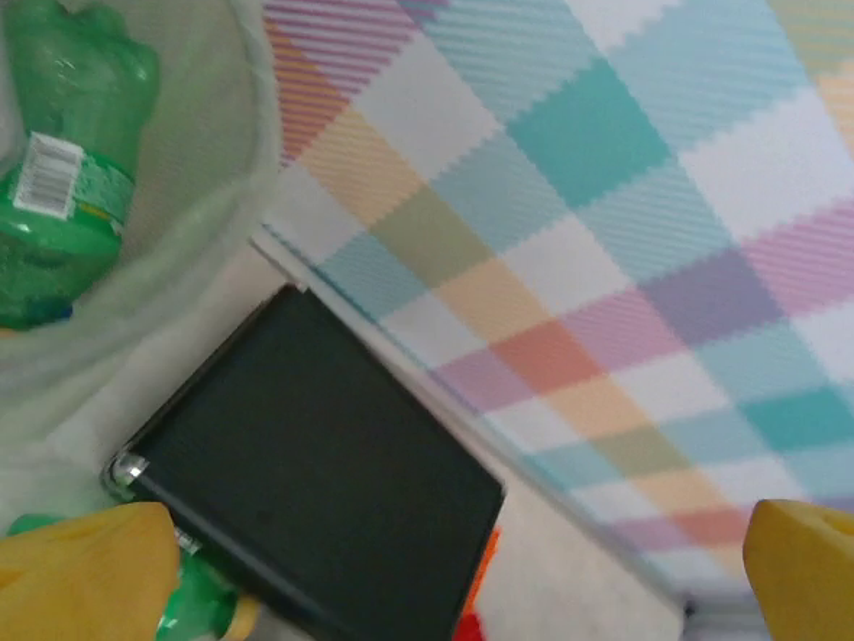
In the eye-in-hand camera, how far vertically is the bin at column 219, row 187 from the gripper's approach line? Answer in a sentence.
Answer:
In the gripper frame, the vertical correction needed to align with the bin at column 219, row 187 is 23 millimetres up.
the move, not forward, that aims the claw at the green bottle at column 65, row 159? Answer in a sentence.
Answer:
In the wrist camera view, aligning the jaws with the green bottle at column 65, row 159 takes a move of 156 millimetres to the left and 31 millimetres up.
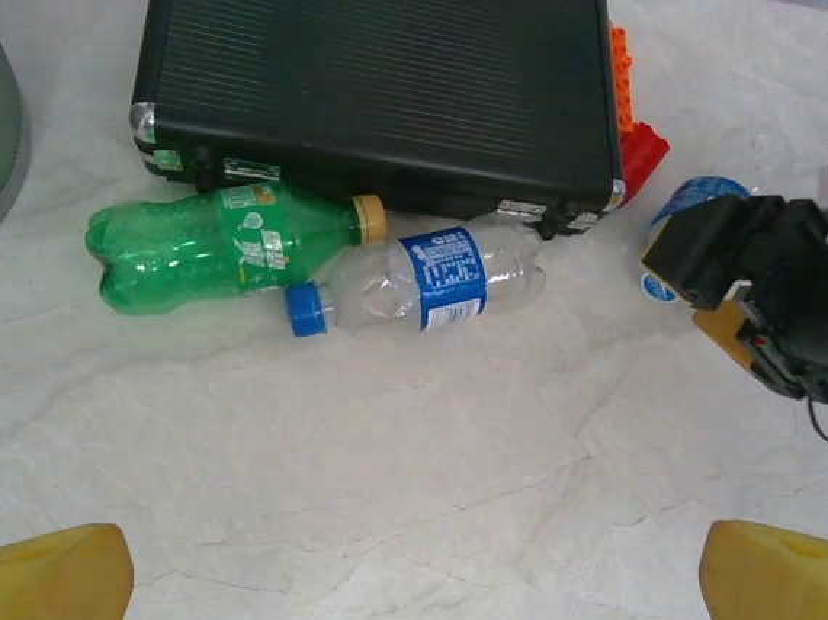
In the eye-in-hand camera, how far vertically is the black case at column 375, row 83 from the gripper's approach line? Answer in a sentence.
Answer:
In the gripper frame, the vertical correction needed to align with the black case at column 375, row 83 is 61 millimetres up.
